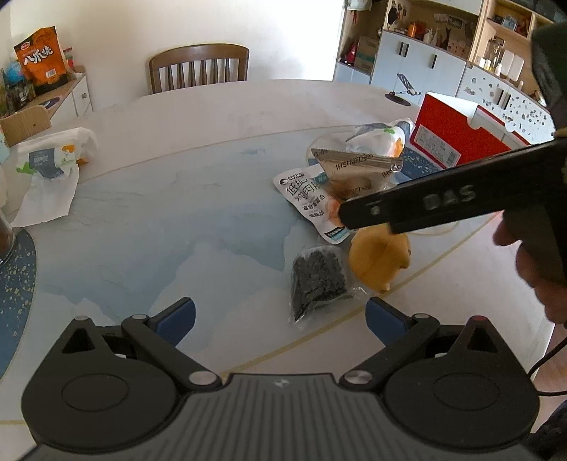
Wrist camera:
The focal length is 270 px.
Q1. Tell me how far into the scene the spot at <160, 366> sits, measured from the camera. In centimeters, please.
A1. It's about 6.4 centimeters away.

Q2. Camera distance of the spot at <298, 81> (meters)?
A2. 0.631 meters.

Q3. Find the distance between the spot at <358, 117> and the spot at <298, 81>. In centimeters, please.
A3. Roughly 24.7 centimeters in a straight line.

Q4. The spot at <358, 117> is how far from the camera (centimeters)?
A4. About 49.6 centimeters from the camera.

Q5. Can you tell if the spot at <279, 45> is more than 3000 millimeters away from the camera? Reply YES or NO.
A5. NO.

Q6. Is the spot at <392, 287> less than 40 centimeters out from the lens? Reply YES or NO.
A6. YES.

